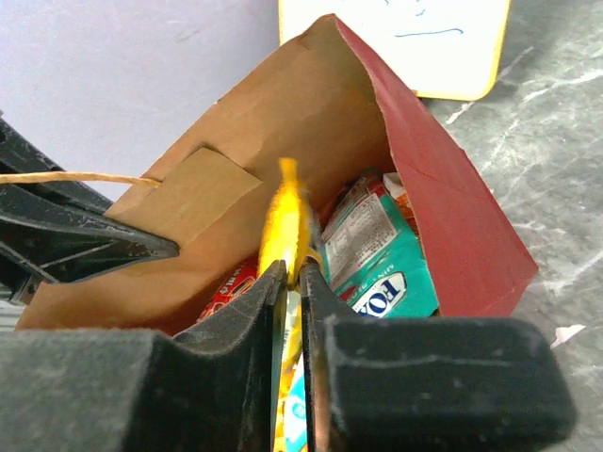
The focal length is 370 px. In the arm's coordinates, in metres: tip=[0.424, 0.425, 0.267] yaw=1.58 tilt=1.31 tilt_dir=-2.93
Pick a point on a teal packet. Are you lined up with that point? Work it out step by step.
Teal packet: pixel (375, 264)
Going straight down, the gripper lands at: (300, 265)
Gap right in the picture: about 0.008 m
Gap up in the picture: about 0.010 m
Picture right, in the arm's axes = (cos(yaw), sin(yaw)) = (cos(1.58), sin(1.58)) = (-0.009, 1.000)
Picture up, in the arm's axes = (-sin(yaw), cos(yaw)) = (-1.000, -0.009)
Move = gap right * picture right + gap up * picture up = 0.008 * (-0.009, 1.000) + 0.010 * (-1.000, -0.009) = (-0.010, 0.008) m
Goal = tip + move = (0.424, 0.425) + (-0.010, 0.008) = (0.414, 0.433) m
Length of the move = sqrt((-0.010)^2 + 0.008^2) = 0.013 m
Lined up (within 0.02 m)? 0.013 < 0.02, so yes
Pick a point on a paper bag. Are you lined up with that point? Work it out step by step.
Paper bag: pixel (323, 104)
Going straight down, the gripper lands at: (300, 265)
Gap right in the picture: about 0.008 m
Gap up in the picture: about 0.079 m
Picture right, in the arm's axes = (cos(yaw), sin(yaw)) = (cos(1.58), sin(1.58)) = (-0.009, 1.000)
Picture up, in the arm's axes = (-sin(yaw), cos(yaw)) = (-1.000, -0.009)
Move = gap right * picture right + gap up * picture up = 0.008 * (-0.009, 1.000) + 0.079 * (-1.000, -0.009) = (-0.079, 0.007) m
Goal = tip + move = (0.424, 0.425) + (-0.079, 0.007) = (0.345, 0.432) m
Length of the move = sqrt((-0.079)^2 + 0.007^2) = 0.079 m
Lined up (within 0.02 m)? 0.079 >= 0.02, so no
